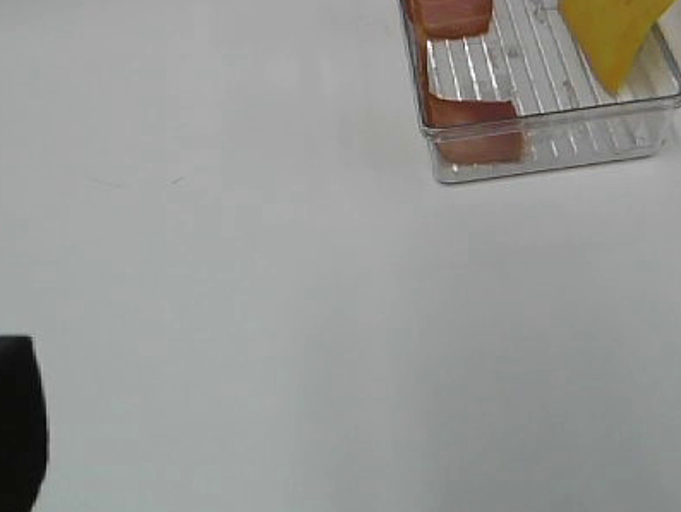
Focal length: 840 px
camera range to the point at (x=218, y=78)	52.1 centimeters.
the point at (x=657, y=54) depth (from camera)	43.3 centimeters.
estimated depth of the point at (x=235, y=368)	40.6 centimeters.
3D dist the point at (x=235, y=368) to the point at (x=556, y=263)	16.3 centimeters.
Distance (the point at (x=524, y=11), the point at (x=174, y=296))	27.8 centimeters.
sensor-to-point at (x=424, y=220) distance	44.1 centimeters.
